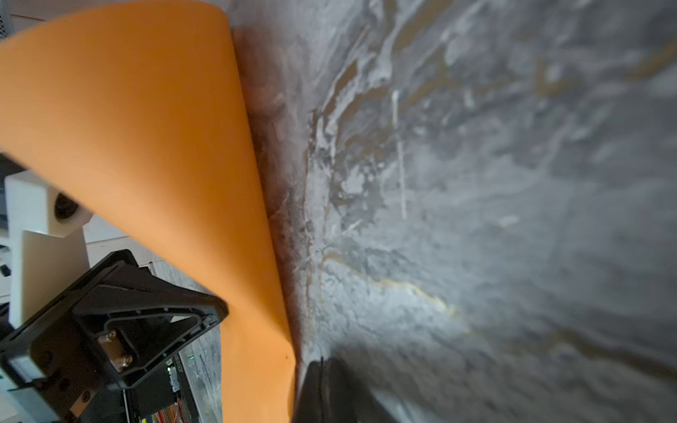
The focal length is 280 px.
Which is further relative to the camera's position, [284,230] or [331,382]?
[284,230]

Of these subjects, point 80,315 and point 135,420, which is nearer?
point 80,315

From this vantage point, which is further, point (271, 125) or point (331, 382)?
point (271, 125)

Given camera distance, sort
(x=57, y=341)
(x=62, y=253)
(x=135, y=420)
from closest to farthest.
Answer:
1. (x=57, y=341)
2. (x=62, y=253)
3. (x=135, y=420)

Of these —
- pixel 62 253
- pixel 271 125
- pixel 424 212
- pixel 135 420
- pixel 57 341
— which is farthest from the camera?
pixel 135 420

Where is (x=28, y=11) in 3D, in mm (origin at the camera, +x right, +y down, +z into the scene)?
(-490, -295, 428)

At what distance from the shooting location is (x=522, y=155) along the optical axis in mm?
46

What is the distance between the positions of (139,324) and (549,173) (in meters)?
0.217

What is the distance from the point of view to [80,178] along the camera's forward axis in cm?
8.0

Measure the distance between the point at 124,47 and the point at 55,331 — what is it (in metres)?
0.149

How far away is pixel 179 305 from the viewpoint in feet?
0.547

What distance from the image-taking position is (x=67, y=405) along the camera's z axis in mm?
147

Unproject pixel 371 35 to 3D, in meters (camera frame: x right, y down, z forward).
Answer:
(0.007, -0.037, 0.065)

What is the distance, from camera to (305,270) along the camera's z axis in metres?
0.102

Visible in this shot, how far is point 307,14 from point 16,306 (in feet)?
0.661

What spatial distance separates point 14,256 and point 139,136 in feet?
0.443

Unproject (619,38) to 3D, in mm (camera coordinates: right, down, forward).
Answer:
(35, -20, 37)

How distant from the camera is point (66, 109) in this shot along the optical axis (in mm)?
72

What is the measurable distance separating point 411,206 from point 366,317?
35mm

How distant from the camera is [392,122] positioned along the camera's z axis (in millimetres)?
64

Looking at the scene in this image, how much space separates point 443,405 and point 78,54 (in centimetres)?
12.0

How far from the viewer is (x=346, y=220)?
0.081m

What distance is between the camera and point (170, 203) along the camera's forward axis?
87 millimetres
